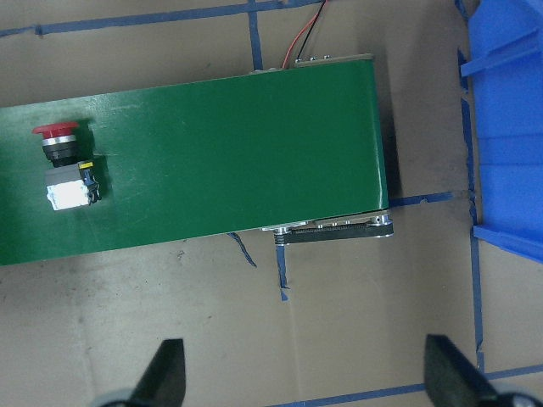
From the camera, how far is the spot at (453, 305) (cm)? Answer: 49.6 cm
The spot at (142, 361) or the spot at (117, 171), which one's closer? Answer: The spot at (117, 171)
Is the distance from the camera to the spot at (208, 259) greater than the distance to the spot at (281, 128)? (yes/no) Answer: Yes
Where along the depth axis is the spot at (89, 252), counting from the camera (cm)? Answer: 39.0 cm
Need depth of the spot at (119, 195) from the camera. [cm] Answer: 38.7 cm
